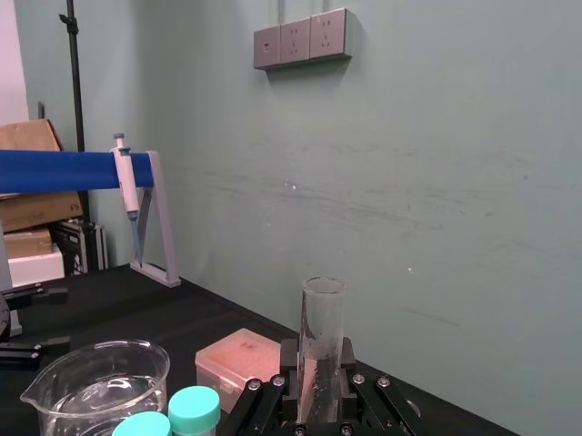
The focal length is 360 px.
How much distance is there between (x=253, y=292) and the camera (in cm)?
107.5

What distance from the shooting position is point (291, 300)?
97.9 cm

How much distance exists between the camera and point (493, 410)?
0.674 m

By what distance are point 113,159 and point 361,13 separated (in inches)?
22.54

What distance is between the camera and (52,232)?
174.0cm

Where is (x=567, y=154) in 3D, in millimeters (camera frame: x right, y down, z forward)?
(422, -107, 547)

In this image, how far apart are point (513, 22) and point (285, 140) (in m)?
0.517

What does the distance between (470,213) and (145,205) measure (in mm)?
655

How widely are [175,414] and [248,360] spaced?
188 millimetres

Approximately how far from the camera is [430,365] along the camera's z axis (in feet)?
2.441

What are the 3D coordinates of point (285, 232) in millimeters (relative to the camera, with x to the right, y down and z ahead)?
(-25, 25, 954)

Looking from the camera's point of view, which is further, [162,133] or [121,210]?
[121,210]

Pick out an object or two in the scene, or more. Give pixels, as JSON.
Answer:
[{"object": "test tube", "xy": [323, 327]}]

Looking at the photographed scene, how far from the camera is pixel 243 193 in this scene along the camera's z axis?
103.7 centimetres

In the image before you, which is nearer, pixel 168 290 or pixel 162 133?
pixel 168 290

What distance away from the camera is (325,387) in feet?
0.492

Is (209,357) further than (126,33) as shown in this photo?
No

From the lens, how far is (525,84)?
570mm
